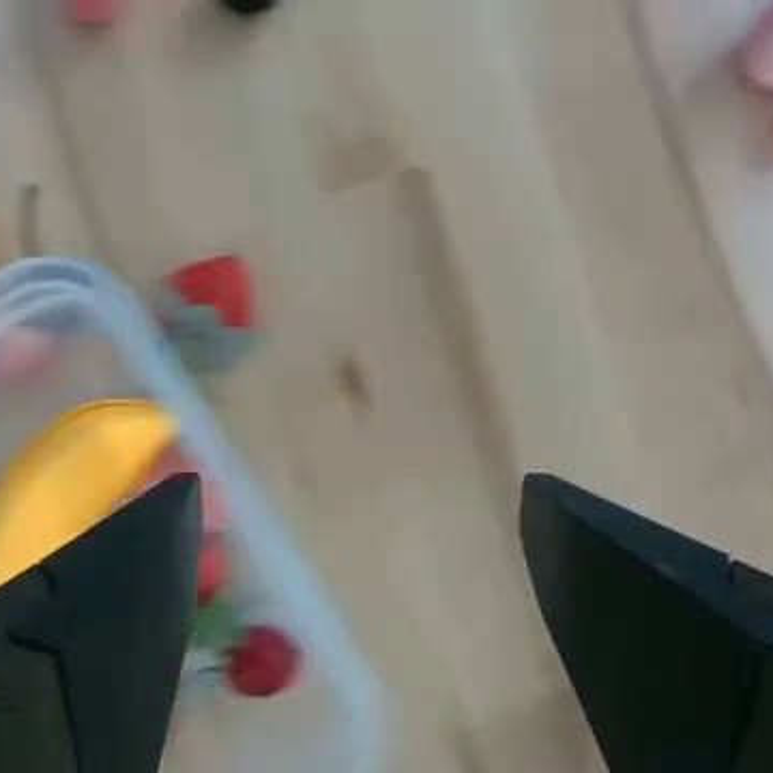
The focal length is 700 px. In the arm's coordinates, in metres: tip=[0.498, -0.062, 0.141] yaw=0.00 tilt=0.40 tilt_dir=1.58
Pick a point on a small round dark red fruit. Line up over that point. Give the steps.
Small round dark red fruit: at (263, 658)
Going straight down, the gripper lands at: (345, 451)
Gap right in the image ~ -0.029 m
Gap up in the image ~ -0.074 m
Image right, in the arm's axes = (cos(yaw), sin(yaw)) = (cos(0.00), sin(0.00)) = (1.000, 0.000)
Image up, in the arm's axes = (-sin(yaw), cos(yaw)) = (0.000, 1.000)
Move = gap right * image right + gap up * image up = -0.029 * (1.000, 0.000) + (-0.074) * (0.000, 1.000) = (-0.029, -0.074) m
New position = tip + move = (0.498, -0.062) + (-0.029, -0.074) = (0.469, -0.136) m
Distance to move = sqrt((-0.029)**2 + (-0.074)**2) = 0.079 m
Lined up already (within 0.02 m)? 0.079 >= 0.02, so no
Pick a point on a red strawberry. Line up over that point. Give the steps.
Red strawberry: at (211, 282)
Going straight down, the gripper lands at: (345, 451)
Gap right in the image ~ -0.044 m
Gap up in the image ~ 0.055 m
Image right, in the arm's axes = (cos(yaw), sin(yaw)) = (cos(0.00), sin(0.00)) = (1.000, 0.000)
Image up, in the arm's axes = (-sin(yaw), cos(yaw)) = (0.000, 1.000)
Move = gap right * image right + gap up * image up = -0.044 * (1.000, 0.000) + 0.055 * (0.000, 1.000) = (-0.044, 0.055) m
New position = tip + move = (0.498, -0.062) + (-0.044, 0.055) = (0.454, -0.007) m
Distance to move = sqrt((-0.044)**2 + 0.055**2) = 0.070 m
Lined up already (within 0.02 m)? 0.070 >= 0.02, so no
